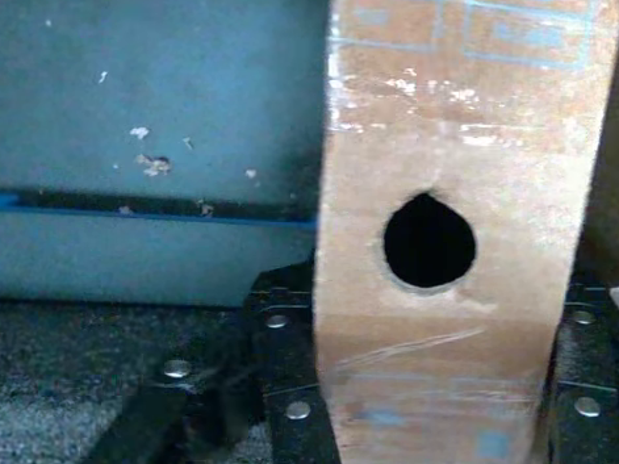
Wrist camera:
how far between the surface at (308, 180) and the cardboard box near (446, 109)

15.3 cm

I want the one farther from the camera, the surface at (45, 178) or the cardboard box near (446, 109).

the surface at (45, 178)

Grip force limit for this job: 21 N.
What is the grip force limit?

21 N

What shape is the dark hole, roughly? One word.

Round

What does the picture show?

A brown cardboard piece with a dark hole in it sits between black gripper parts, beside a blue-grey surface with small pale flecks.

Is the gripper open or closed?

The gripper looks open, with its jaws on either side of the cardboard.

